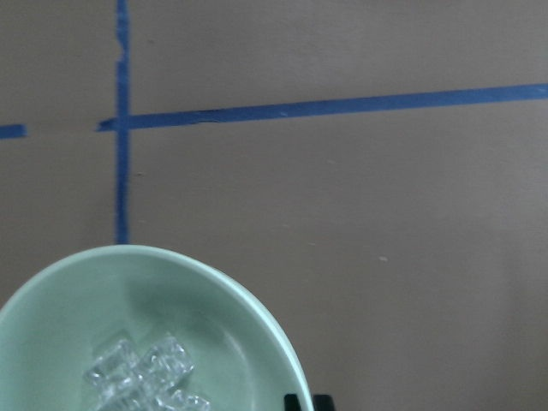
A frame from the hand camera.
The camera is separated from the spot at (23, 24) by 28.6 cm.
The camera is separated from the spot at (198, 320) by 20.2 cm.
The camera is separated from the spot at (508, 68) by 26.0 cm.
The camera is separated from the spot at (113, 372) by 19.8 cm.
